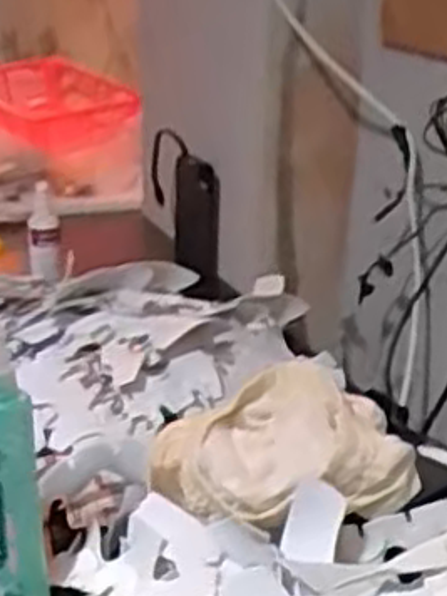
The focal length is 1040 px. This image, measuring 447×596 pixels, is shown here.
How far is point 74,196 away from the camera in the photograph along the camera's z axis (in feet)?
5.110

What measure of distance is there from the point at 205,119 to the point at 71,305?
0.395m

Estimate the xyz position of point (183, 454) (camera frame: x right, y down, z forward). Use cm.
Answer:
(-3.0, 11.6, 76.9)

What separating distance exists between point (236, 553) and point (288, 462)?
0.078 metres

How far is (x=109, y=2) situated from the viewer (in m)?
1.458

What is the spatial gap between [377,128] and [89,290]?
0.354 metres

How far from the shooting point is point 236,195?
123.3cm

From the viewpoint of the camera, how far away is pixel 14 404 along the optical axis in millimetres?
619

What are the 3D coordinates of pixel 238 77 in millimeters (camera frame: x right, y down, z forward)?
(18, -229, 1151)

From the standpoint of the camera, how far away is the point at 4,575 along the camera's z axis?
65.2cm

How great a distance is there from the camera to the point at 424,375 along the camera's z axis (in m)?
1.147

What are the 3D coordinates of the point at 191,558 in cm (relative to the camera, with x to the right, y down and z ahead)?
(-2.2, 17.2, 67.4)

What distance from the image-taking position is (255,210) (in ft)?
4.044

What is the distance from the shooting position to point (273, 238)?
1.267 meters

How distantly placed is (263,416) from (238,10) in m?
0.454

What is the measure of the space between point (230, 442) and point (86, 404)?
0.568 ft

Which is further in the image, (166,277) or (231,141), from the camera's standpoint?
(231,141)

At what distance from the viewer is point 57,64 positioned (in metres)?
1.593

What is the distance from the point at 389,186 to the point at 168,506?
1.801 feet
